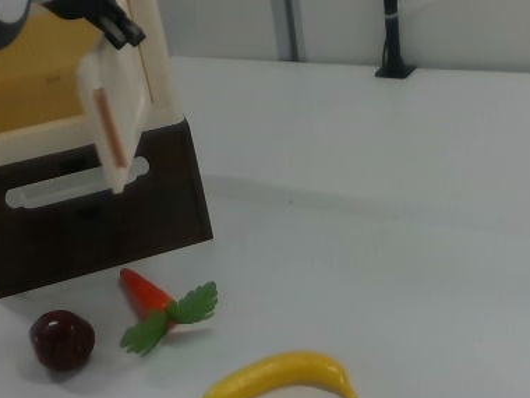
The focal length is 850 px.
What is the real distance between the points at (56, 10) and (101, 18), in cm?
5.2
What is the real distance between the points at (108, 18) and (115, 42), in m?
0.027
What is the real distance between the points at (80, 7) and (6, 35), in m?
0.154
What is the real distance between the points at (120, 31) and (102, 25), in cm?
2.1
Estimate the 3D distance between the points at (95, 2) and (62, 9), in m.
0.038
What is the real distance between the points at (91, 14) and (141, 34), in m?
0.123
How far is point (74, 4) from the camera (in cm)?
92.0
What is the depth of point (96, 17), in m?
0.951
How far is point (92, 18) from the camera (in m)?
0.950
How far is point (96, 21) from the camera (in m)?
0.954
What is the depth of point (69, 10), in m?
0.925
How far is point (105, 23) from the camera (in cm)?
96.1
